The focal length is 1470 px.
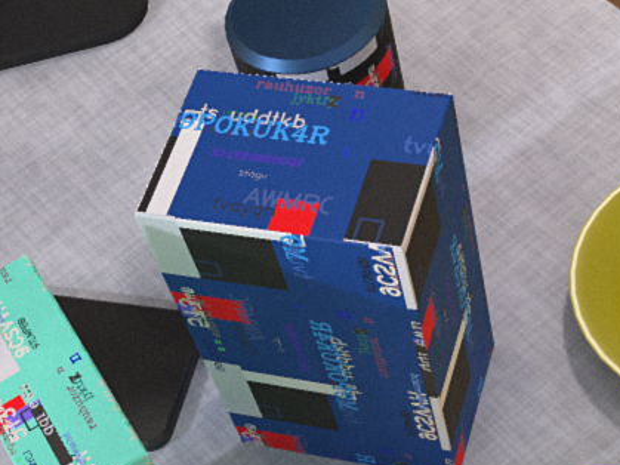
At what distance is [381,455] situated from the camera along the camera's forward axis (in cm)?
63.0

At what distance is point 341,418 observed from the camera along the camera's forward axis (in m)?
0.612

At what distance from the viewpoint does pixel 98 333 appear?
2.310 feet

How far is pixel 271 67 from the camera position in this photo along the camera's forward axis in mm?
648

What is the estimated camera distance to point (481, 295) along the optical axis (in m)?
0.626

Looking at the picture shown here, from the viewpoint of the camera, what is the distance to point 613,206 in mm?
681

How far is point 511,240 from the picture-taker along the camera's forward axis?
2.298 feet

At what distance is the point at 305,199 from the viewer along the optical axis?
0.516 m

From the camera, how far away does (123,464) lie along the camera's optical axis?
448 millimetres

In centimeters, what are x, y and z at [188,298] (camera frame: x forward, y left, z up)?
(56.6, 4.7, -2.5)
